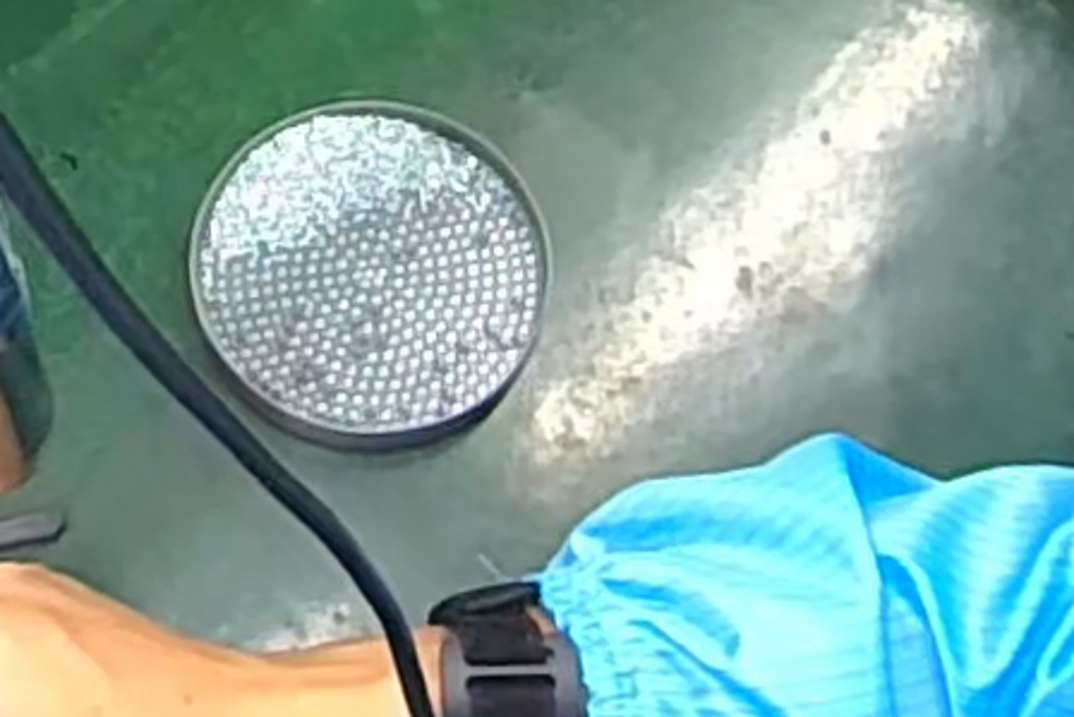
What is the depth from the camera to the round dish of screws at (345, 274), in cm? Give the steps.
Edge pixels: (185, 270), (549, 270)
True span across the view ≈ 11.6 cm
Span in pixels = 549 − 185 = 364 px
Focal length ≈ 1550 px
Distance = focal length × true span ÷ span in pixels = 1550 × 11.6 ÷ 364 = 49.4 cm
